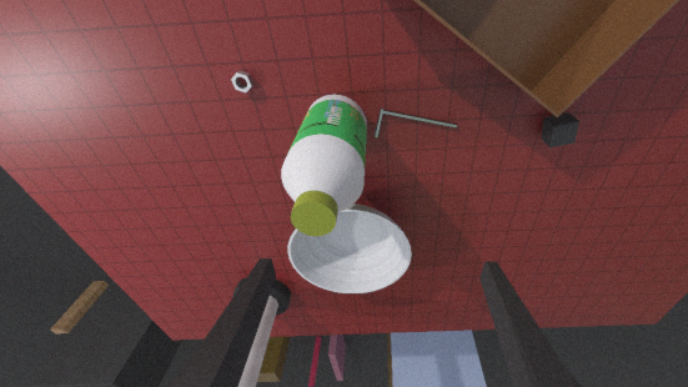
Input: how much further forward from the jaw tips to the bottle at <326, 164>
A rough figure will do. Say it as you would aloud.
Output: Ninety-one millimetres.
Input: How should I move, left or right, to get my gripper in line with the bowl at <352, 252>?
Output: Left.
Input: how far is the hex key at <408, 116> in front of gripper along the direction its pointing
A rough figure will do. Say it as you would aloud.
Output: Two hundred eight millimetres.
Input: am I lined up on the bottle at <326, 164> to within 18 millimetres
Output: No.
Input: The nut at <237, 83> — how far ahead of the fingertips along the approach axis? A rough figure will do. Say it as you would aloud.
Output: Two hundred four millimetres.
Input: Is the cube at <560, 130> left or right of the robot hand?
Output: Right.
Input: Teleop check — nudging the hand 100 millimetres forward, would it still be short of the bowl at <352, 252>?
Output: Yes.
